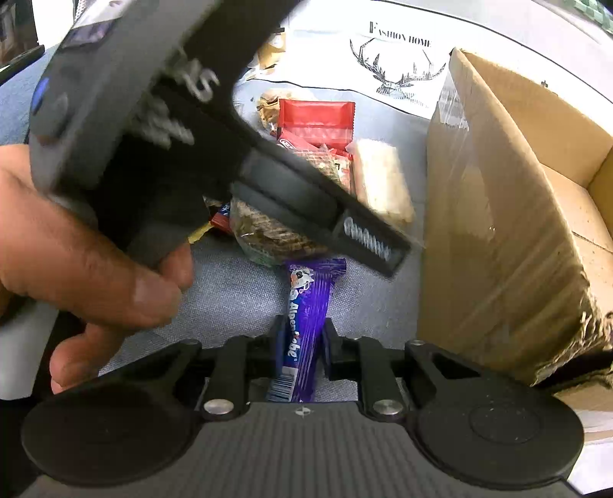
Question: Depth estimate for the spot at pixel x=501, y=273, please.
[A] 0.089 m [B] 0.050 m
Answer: [A]

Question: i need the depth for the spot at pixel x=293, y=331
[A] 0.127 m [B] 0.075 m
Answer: [A]

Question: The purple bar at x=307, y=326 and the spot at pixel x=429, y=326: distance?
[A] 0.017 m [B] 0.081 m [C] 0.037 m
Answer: [B]

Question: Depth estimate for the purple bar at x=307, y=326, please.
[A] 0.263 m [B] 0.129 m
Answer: [B]

